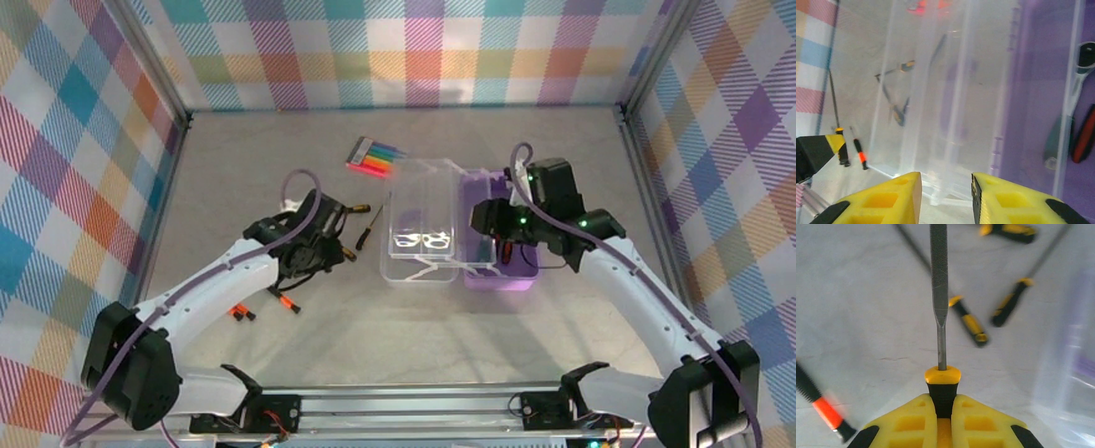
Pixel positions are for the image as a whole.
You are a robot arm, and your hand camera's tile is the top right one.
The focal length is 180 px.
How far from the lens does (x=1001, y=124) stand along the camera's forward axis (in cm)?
26.9

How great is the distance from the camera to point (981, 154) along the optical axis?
11.09 inches

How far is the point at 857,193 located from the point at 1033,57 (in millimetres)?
265

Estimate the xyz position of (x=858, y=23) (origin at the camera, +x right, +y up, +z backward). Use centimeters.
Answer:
(-26.7, 28.2, -57.2)

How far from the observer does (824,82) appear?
0.71 meters

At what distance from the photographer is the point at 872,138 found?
1.485ft

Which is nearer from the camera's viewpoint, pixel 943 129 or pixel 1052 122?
pixel 1052 122

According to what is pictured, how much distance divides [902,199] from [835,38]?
77.4 centimetres

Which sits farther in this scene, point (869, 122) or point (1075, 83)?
point (869, 122)

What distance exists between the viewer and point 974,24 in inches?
12.50

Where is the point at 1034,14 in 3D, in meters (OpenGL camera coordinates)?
(0.130, 0.142, -0.260)

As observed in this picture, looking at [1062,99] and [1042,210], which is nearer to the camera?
[1042,210]

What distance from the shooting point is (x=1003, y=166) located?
260mm

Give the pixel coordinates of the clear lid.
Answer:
(936, 93)

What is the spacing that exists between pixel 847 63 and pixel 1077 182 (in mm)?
641

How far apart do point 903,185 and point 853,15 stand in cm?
69.1

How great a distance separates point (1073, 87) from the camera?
0.22 meters

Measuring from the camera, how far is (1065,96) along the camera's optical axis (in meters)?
0.23
